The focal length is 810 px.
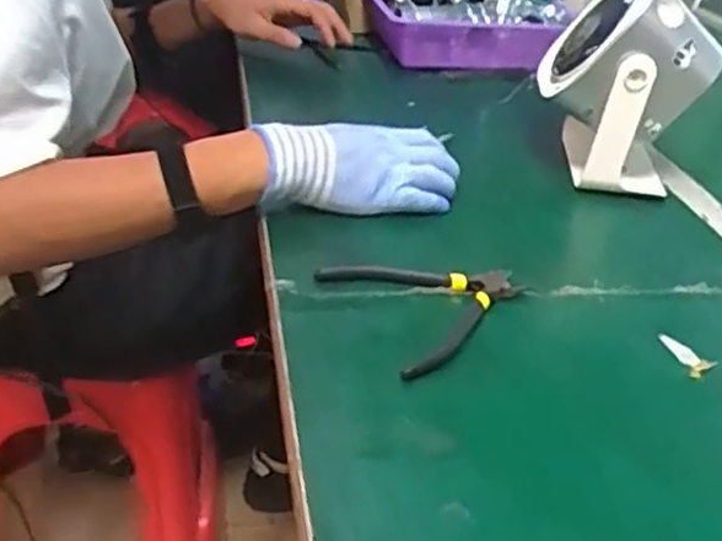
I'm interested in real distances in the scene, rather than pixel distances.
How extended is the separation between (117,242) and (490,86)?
1.874ft

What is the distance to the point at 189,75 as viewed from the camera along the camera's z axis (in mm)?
1098

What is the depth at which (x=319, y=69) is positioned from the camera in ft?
3.341

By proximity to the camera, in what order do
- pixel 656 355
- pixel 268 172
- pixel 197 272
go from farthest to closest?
1. pixel 197 272
2. pixel 268 172
3. pixel 656 355

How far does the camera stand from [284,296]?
0.562m

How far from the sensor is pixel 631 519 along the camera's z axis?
427 mm

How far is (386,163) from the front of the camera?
2.222ft

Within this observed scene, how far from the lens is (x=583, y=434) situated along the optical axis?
18.27 inches

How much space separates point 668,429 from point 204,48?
2.554 feet

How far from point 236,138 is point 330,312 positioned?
0.543 feet

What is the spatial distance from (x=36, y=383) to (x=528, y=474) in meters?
0.653

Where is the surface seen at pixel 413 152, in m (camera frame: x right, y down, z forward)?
(0.044, -0.100, 0.687)

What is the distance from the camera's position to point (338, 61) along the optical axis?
1064mm

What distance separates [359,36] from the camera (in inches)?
45.31

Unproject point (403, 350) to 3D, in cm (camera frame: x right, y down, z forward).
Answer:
(2.7, 5.1, 51.5)

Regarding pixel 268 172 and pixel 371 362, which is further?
pixel 268 172

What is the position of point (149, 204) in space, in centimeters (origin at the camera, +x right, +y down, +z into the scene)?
(-15.7, -4.9, 60.0)

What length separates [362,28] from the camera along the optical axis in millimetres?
1154

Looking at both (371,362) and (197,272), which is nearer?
(371,362)

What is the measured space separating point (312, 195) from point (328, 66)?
16.69 inches

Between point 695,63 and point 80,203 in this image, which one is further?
point 695,63

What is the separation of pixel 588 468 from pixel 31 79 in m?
0.492

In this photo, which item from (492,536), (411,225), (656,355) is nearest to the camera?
(492,536)
